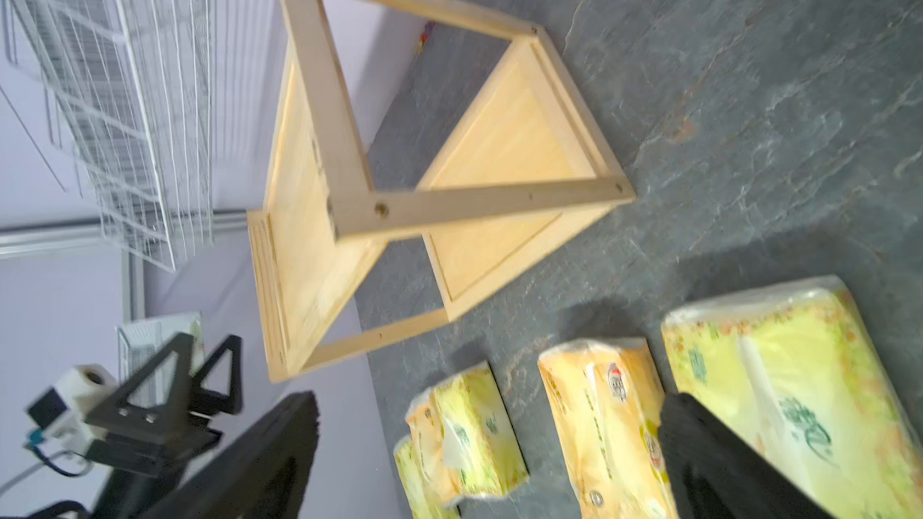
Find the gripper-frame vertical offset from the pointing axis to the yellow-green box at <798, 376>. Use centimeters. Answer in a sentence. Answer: In the gripper frame, the vertical correction needed to align with the yellow-green box at <798, 376> is 6.7 cm down.
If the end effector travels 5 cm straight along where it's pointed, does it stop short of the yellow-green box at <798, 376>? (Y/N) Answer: Y
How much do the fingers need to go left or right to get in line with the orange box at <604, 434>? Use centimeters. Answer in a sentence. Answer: Lining my fingers up with the orange box at <604, 434> takes a sideways move of 8.9 cm to the right.
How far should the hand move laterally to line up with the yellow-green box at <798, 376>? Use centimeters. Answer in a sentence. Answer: Laterally, the yellow-green box at <798, 376> lies away from the gripper tips by 15.5 cm to the right.
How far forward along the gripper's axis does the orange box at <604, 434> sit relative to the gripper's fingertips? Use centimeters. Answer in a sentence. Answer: The fingertips would draw level with the orange box at <604, 434> after a forward move of 12.3 cm.
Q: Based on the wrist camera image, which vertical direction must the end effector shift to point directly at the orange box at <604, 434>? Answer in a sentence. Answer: Going by the hand-eye camera, the hand must shift toward the orange box at <604, 434> down.
